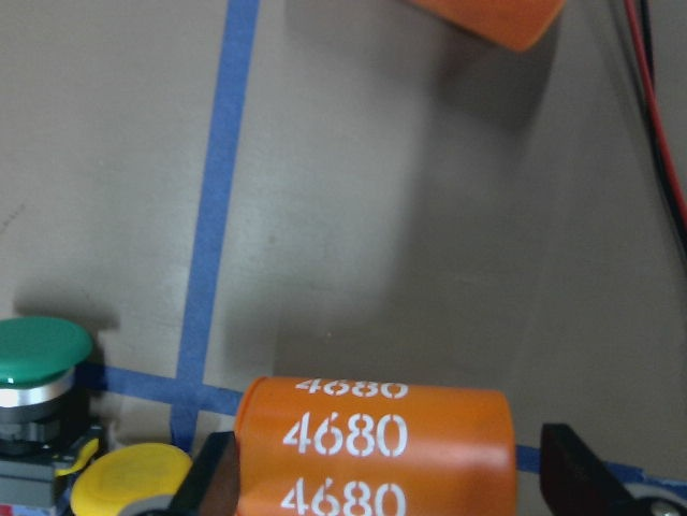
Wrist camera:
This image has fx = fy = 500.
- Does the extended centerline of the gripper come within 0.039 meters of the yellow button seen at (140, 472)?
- nope
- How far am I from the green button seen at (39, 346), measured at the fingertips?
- 4.5 inches
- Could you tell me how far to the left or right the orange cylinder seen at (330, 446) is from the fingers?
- left 0.7 inches
